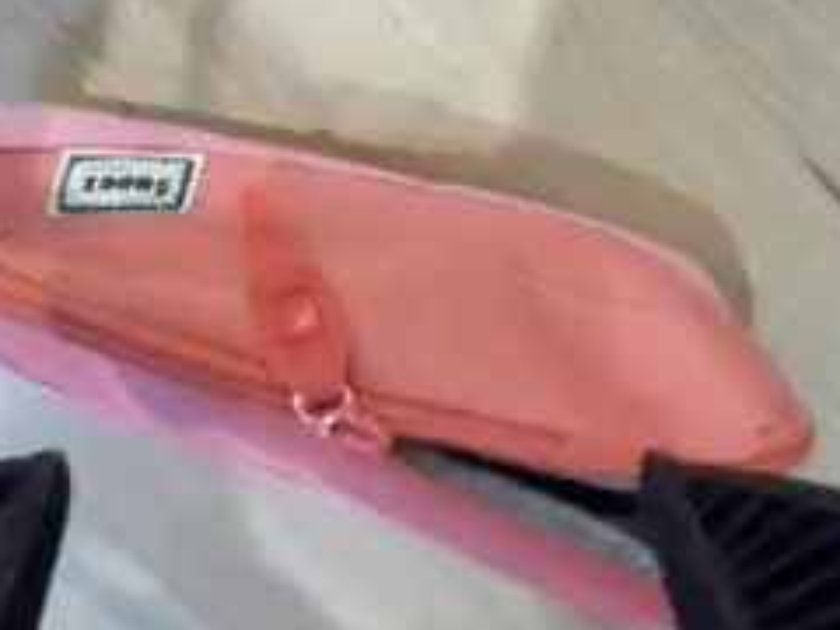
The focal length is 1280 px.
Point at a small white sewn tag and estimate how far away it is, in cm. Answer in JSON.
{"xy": [106, 180], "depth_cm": 31.2}
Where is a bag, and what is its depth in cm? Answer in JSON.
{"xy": [302, 306], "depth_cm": 27.2}
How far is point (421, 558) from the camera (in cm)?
39.0
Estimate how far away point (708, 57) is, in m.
0.323
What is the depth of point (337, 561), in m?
0.395
